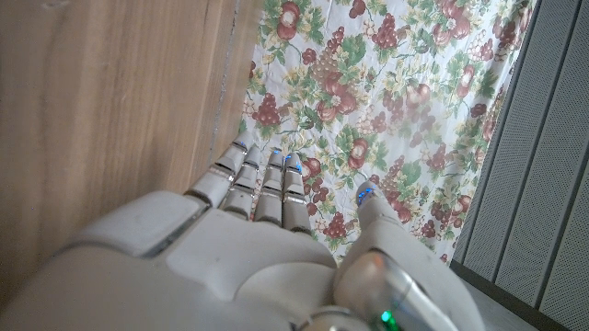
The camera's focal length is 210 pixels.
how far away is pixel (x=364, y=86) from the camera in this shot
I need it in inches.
25.3 in.
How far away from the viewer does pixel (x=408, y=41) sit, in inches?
24.9 in.
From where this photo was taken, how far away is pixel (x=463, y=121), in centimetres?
70.2 cm.
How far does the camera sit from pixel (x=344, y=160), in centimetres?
67.3 cm.
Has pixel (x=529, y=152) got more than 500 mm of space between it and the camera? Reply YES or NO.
YES.
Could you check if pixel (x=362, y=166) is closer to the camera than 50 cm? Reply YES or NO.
NO.
